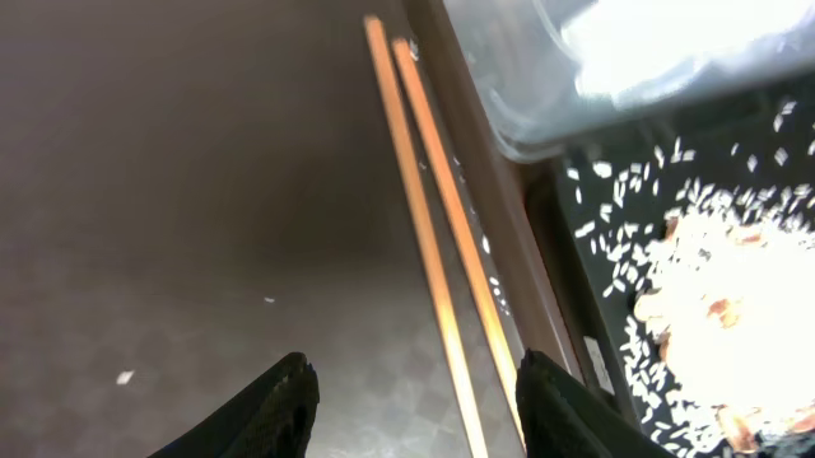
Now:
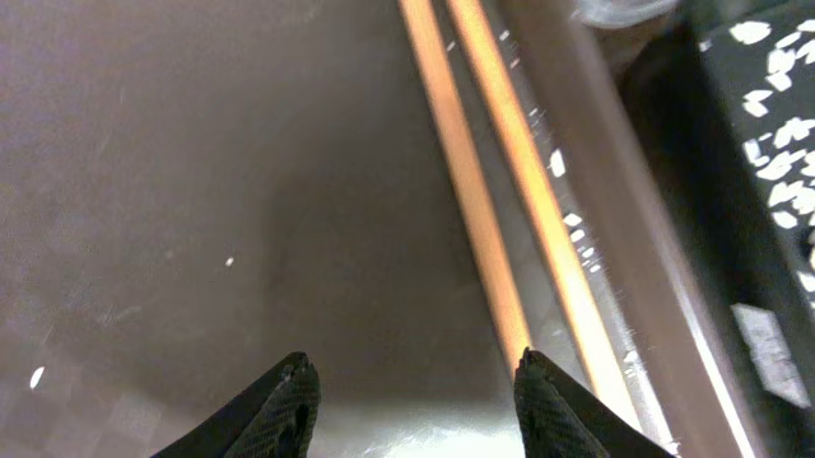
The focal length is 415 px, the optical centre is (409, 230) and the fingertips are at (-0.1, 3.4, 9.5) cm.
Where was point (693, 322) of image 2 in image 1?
[562, 347]
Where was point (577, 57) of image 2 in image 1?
[499, 180]
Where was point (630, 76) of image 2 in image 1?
[530, 195]
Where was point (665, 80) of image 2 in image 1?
[550, 204]
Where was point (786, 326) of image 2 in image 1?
[605, 348]
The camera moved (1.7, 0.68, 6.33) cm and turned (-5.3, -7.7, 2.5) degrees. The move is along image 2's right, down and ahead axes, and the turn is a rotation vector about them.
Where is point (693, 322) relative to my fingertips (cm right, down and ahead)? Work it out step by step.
Match in image 1: (562, 347)
Lens distortion: small
With the camera's turn undone = (562, 347) rotated by (5.3, 7.7, -2.5) degrees = (629, 304)
Parallax in x = 629 - 693 = -64 px
Pixels from centre = 629 - 409 = 220 px
Depth = (focal length * move right - pixels from centre * move ahead) / parallax = (415 * 1.7 - 220 * 6.33) / (-64) = (705.5 - 1392.6) / (-64) = -687.1 / (-64) = 10.7 cm
Right of the camera = (x - centre x) * depth / focal length = (693 - 409) * 10.7 / 415 = 7.3 cm
Down from the camera = (y - centre y) * depth / focal length = (322 - 230) * 10.7 / 415 = 2.4 cm
Offset = (right, down, depth) - fingertips = (7.3, 2.4, 10.7) - (-0.1, 3.4, 9.5) = (7.4, -1.0, 1.2) cm
Between the fingers? no
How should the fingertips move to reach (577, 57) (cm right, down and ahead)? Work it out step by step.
Match in image 1: (499, 180)
Lens distortion: small
With the camera's turn undone = (499, 180) rotated by (5.3, 7.7, -2.5) degrees = (558, 132)
Parallax in y = 132 - 57 = 75 px
Pixels from centre = 132 - 230 = -98 px
Depth = (focal length * move down - pixels from centre * move ahead) / parallax = (415 * 0.68 - (-98) * 6.33) / 75 = (282.2 - (-620.34)) / 75 = 902.54 / 75 = 12.0 cm
Right of the camera = (x - centre x) * depth / focal length = (577 - 409) * 12.0 / 415 = 4.9 cm
Down from the camera = (y - centre y) * depth / focal length = (57 - 230) * 12.0 / 415 = -5.0 cm
Offset = (right, down, depth) - fingertips = (4.9, -5.0, 12.0) - (-0.1, 3.4, 9.5) = (5.0, -8.4, 2.5) cm
Between the fingers? no
